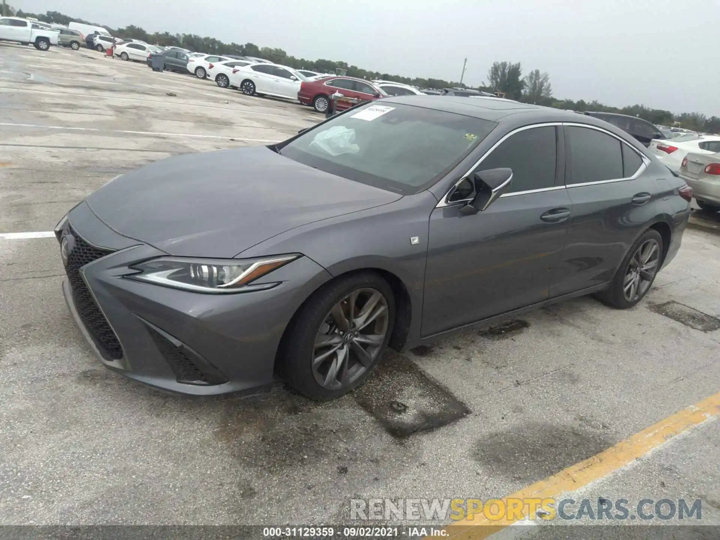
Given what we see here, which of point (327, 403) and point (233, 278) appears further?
point (327, 403)

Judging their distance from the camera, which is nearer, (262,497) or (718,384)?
(262,497)

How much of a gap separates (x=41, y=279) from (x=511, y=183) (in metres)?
3.37

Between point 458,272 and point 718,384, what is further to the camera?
point 718,384

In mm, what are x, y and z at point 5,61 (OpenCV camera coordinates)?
(-15056, -8846, 23734)

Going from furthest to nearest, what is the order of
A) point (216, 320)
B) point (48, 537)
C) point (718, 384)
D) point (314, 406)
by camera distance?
point (718, 384) > point (314, 406) > point (216, 320) > point (48, 537)

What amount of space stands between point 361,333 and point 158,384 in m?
1.08

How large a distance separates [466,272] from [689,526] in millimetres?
1672

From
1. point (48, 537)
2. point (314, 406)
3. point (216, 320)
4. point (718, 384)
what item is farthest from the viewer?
point (718, 384)

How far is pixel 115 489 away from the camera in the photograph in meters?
2.33

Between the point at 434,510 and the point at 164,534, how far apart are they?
1.14m

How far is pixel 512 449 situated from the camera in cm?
297

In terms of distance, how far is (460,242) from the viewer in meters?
3.29

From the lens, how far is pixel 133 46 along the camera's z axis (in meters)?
42.0

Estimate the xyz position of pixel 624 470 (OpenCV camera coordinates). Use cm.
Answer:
(138, 105, 293)

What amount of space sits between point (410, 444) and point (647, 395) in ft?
6.01

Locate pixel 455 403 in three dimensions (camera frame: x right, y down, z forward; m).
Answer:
(0.56, 0.78, 3.29)

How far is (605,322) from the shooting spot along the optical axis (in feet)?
15.8

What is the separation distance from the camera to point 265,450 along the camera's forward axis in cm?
267

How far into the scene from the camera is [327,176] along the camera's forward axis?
3.50 metres

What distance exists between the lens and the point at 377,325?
3164 millimetres

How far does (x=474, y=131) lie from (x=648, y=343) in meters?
2.33

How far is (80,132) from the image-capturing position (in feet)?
32.9
